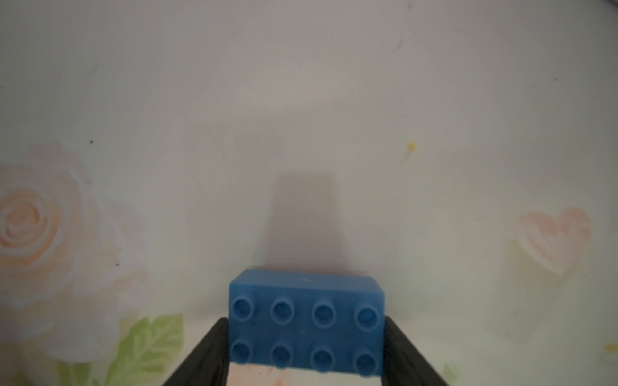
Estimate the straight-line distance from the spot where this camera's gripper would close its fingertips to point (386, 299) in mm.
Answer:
49

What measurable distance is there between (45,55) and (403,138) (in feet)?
0.641

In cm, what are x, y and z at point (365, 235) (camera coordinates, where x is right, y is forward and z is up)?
(3.3, 11.5, -1.7)

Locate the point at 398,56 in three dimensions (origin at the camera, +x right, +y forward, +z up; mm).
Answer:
(50, 113, 71)

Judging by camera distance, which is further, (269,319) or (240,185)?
(240,185)

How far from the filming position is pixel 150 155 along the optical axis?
116 mm

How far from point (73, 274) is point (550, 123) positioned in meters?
0.266

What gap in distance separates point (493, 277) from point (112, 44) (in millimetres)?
234

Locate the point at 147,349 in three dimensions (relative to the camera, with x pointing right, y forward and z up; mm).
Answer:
(-86, 119, -76)

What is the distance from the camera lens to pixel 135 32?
115 mm

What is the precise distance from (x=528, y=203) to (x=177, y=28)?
204 millimetres

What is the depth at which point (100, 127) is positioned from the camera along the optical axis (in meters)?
0.116

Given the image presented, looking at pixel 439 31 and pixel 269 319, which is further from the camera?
pixel 439 31

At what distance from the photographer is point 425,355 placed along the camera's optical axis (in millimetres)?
116

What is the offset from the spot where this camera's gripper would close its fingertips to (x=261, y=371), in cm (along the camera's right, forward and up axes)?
(-2.3, 2.3, -3.6)

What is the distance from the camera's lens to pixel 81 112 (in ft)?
0.382

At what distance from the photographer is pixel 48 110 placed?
11.7 centimetres

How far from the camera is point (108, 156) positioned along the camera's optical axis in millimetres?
117

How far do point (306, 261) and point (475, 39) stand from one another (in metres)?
0.139

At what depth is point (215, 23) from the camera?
11.4 cm

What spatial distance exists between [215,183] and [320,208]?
0.189ft

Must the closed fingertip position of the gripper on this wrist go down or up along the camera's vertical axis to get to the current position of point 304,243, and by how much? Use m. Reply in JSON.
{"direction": "up", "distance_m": 0.029}

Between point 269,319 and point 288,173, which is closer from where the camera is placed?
point 269,319

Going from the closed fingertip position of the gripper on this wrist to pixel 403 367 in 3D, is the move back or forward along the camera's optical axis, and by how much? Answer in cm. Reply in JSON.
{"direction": "back", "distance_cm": 2.7}

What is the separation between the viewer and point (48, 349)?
12.0cm
